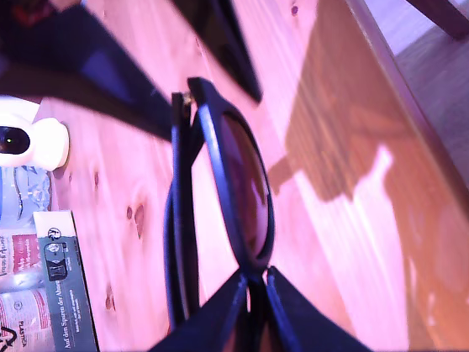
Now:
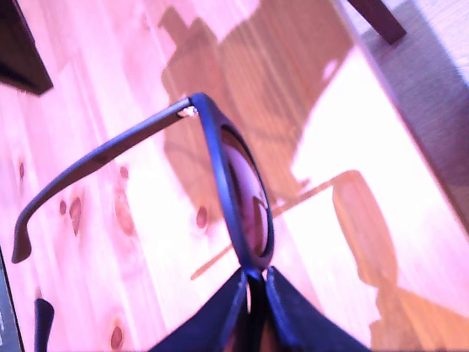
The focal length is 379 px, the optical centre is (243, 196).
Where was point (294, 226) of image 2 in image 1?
[326, 239]
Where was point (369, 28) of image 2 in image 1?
[432, 26]
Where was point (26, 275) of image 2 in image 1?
[99, 272]
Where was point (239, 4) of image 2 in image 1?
[279, 31]
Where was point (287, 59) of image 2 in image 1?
[321, 82]
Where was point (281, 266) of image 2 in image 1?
[314, 276]
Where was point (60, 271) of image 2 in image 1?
[127, 269]
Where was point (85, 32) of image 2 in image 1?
[148, 57]
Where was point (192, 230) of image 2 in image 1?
hidden
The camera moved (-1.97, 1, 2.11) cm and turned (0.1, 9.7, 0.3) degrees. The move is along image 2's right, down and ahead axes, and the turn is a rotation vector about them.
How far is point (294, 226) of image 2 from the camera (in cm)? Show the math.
In image 1: (326, 239)
Lens distortion: small
Corrected for the turn = (326, 239) rotated by (-0.1, -9.7, -0.3) degrees = (261, 238)
Disparity in x = 261 - 294 = -33 px
Pixels from centre = 261 - 243 = 18 px
Depth = (focal length * move right - pixels from centre * move ahead) / disparity = (379 * (-1.97) - 18 * 2.11) / (-33) = (-746.63 - 37.98) / (-33) = -784.61 / (-33) = 23.8 cm
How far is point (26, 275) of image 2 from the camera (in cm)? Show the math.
In image 1: (99, 272)
Lens distortion: small
Corrected for the turn = (99, 272) rotated by (-0.1, -9.7, -0.3) degrees = (20, 280)
Disparity in x = 20 - 26 = -6 px, too small to triangulate
Depth ~ 45.3 cm
